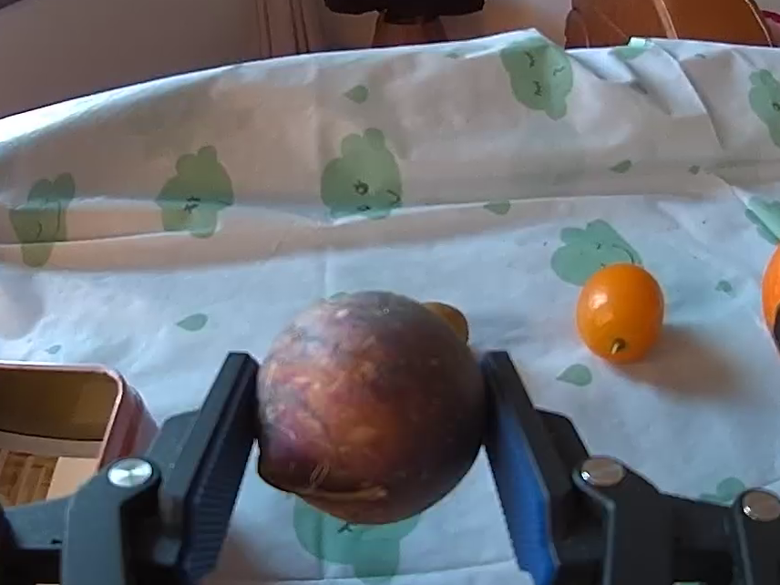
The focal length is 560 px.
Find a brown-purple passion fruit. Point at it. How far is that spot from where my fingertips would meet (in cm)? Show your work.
Where the fingertips would meet: pixel (366, 370), depth ≈ 13.1 cm
Brown-purple passion fruit: pixel (370, 405), depth ≈ 9.0 cm
Forward = object depth - fingertip depth = 9.0 - 13.1 = -4.1 cm
Right of the fingertips ≈ 0.1 cm
Down from the fingertips ≈ -0.5 cm
Distance = √(forward² + right² + down²) = √((-4.1)² + 0.1² + (-0.5)²) = 4.1 cm
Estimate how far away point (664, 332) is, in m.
0.203
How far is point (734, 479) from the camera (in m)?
0.142
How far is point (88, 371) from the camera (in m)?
0.147
